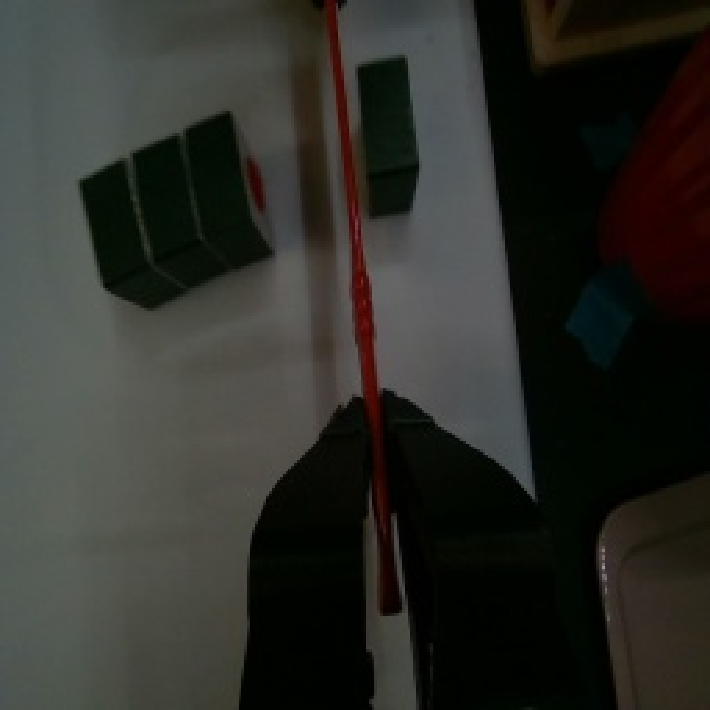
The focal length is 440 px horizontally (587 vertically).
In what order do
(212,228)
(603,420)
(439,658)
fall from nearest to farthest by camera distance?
(439,658) < (212,228) < (603,420)

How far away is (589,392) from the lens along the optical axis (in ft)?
0.582

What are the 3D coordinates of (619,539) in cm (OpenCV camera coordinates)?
(10.4, 5.5, 17.0)

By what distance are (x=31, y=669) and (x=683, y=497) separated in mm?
272

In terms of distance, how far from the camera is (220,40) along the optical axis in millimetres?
195

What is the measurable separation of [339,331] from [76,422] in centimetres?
11.8

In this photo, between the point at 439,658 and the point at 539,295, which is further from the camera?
the point at 539,295

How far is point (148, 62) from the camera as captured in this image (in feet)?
0.641

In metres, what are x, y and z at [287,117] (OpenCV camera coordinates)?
(-0.031, -0.079, 0.191)

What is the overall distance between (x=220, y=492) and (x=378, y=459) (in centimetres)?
9.5

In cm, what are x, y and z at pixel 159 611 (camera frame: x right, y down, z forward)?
(-8.3, 8.0, 17.9)

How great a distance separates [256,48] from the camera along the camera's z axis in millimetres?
194

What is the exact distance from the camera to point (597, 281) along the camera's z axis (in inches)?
7.08

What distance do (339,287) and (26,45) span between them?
168 mm

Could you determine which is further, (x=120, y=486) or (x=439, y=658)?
(x=120, y=486)

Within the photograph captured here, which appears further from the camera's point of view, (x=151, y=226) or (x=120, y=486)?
(x=120, y=486)

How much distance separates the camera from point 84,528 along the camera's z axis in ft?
0.599

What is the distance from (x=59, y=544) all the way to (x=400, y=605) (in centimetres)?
15.9

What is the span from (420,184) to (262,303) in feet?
0.256

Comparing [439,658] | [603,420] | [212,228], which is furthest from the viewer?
[603,420]

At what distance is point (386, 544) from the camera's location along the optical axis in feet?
0.350

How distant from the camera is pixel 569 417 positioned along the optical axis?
177mm

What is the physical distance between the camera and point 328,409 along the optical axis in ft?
0.598
